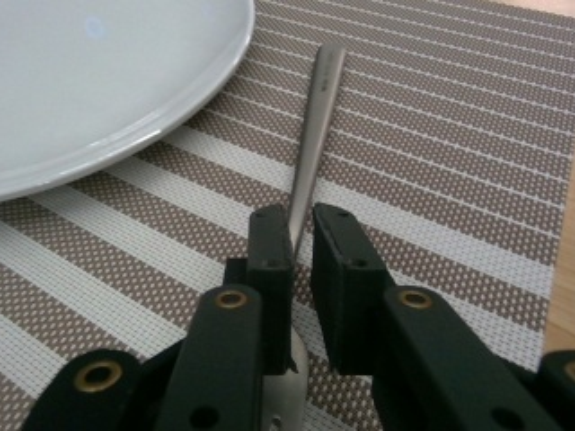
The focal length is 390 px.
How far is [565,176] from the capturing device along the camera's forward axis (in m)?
0.14

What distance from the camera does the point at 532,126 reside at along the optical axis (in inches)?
6.10

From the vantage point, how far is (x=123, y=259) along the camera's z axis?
0.12 m

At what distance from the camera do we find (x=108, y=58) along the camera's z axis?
0.570 feet

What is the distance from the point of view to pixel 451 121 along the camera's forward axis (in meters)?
0.16

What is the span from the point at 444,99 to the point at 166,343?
0.14 meters

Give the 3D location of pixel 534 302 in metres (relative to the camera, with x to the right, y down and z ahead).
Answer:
(0.070, 0.025, 0.114)

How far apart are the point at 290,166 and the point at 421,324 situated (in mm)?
87

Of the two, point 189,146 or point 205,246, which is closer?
point 205,246

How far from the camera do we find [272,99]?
0.16m

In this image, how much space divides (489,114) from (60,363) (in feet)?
0.56

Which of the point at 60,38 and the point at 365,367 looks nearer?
the point at 365,367

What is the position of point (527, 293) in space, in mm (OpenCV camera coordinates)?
(69, 22, 115)

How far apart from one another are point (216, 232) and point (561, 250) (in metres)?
0.11

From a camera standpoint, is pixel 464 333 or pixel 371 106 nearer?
pixel 464 333

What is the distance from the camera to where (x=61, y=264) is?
11.8 centimetres

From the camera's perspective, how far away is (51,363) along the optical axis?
0.332 ft

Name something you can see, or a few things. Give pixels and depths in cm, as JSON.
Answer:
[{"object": "steel spoon", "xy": [315, 135], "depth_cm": 14.3}, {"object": "striped placemat", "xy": [459, 115], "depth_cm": 15.8}, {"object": "round white plate", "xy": [20, 88], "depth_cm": 16.1}]
